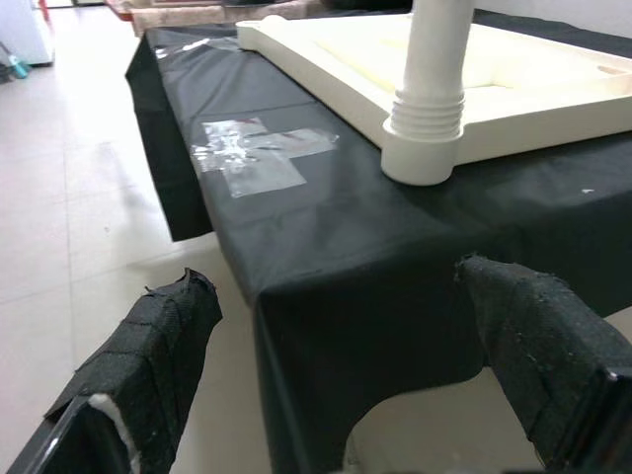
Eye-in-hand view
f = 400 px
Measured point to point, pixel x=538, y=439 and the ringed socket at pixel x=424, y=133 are 234 mm apart.
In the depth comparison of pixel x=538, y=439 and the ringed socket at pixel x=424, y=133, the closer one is pixel x=538, y=439.
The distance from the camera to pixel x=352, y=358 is 243 mm.
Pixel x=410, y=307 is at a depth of 248 mm.
